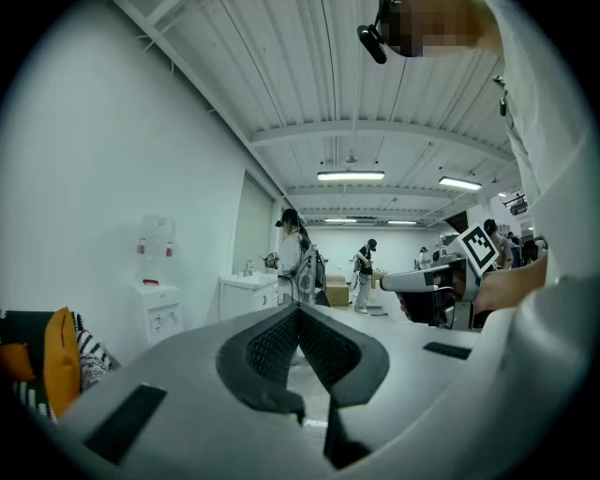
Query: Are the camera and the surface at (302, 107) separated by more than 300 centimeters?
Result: No
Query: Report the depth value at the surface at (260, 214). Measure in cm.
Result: Roughly 295.9 centimeters
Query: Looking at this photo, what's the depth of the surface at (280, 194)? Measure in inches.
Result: Roughly 141.9 inches
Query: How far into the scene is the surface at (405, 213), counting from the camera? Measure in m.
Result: Roughly 4.237 meters
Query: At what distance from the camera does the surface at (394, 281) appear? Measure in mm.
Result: Roughly 169 millimeters
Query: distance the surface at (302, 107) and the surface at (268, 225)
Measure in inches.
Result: Roughly 99.3 inches
